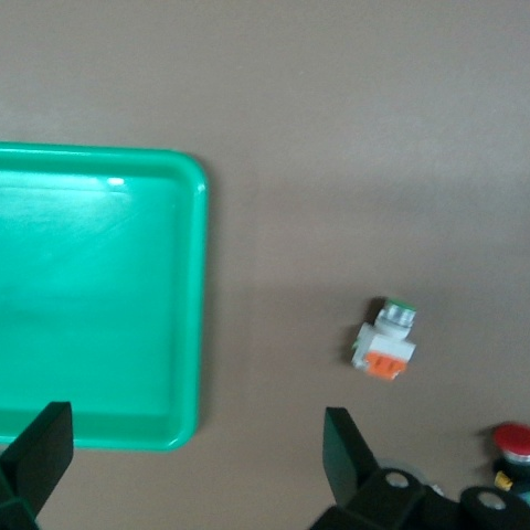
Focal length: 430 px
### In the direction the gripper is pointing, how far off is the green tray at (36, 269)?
approximately 7.7 in

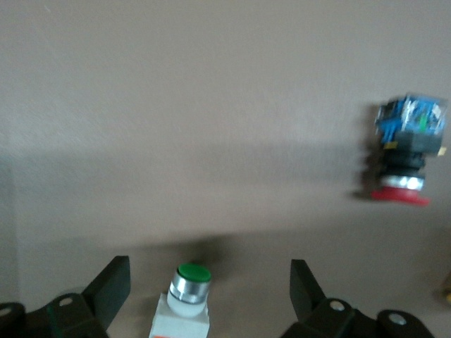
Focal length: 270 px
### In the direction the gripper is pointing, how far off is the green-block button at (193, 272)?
approximately 1.0 in

